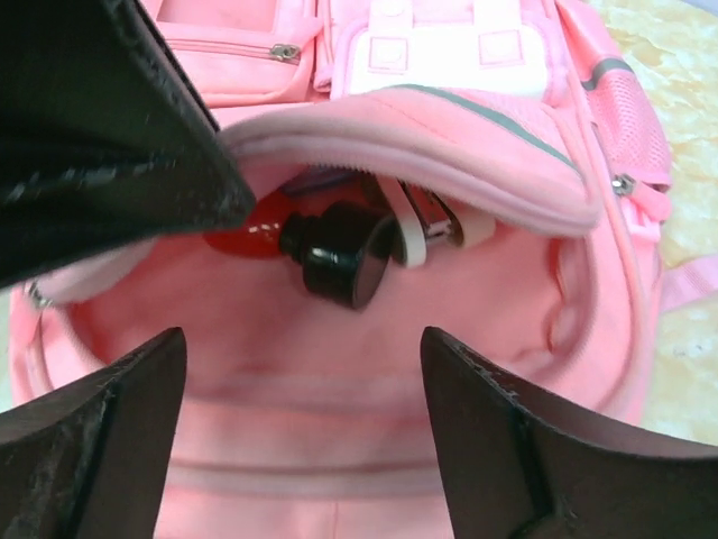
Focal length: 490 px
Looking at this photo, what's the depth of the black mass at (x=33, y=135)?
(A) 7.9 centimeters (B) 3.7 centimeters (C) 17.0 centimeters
(A) 7.9 centimeters
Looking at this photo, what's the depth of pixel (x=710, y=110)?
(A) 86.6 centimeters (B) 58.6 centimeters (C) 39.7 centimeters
(C) 39.7 centimeters
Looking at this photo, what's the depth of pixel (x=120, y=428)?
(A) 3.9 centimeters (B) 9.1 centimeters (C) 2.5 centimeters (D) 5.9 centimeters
(B) 9.1 centimeters
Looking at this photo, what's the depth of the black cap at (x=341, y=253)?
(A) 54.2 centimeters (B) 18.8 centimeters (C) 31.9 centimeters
(B) 18.8 centimeters
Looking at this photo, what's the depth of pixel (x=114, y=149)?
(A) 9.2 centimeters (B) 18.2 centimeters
(A) 9.2 centimeters
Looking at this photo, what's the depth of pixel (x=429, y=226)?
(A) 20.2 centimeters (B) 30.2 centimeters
(A) 20.2 centimeters
